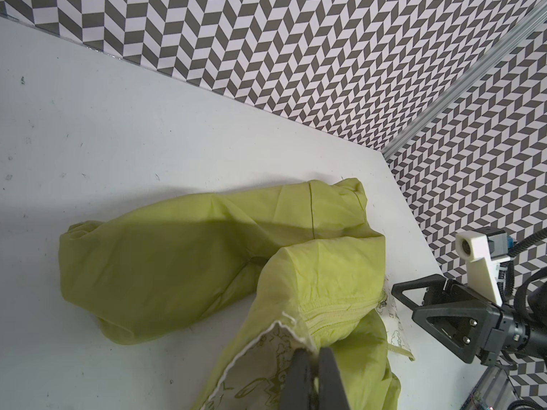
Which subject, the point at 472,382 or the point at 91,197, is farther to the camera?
the point at 472,382

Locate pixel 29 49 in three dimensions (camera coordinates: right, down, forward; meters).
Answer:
(-0.319, -0.191, 0.387)

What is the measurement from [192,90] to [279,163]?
214 mm

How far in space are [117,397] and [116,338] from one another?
0.170ft

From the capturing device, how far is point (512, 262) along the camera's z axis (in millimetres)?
266

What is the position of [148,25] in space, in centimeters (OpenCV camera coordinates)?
(-19.3, -26.5, 43.7)

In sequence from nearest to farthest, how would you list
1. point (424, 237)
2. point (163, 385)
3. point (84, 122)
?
point (163, 385) < point (84, 122) < point (424, 237)

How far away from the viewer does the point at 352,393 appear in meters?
0.24

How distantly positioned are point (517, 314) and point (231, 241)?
1.236 feet

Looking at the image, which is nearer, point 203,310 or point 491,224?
point 203,310

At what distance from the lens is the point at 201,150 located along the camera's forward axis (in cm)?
44.4

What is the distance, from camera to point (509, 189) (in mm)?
588

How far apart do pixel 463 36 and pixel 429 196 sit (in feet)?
1.36

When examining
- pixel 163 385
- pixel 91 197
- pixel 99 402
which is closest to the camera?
pixel 99 402

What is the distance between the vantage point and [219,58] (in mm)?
498

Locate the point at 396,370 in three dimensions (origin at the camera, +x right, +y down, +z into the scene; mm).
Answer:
(221, 279, 395)

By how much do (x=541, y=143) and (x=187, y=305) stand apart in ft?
2.81

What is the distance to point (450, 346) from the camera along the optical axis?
0.26 metres

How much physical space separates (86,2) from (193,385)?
50.2 cm

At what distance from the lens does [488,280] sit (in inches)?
10.03

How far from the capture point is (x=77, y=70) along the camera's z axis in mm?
406

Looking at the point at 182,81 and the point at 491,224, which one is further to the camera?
the point at 491,224

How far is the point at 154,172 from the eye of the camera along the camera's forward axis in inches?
14.86
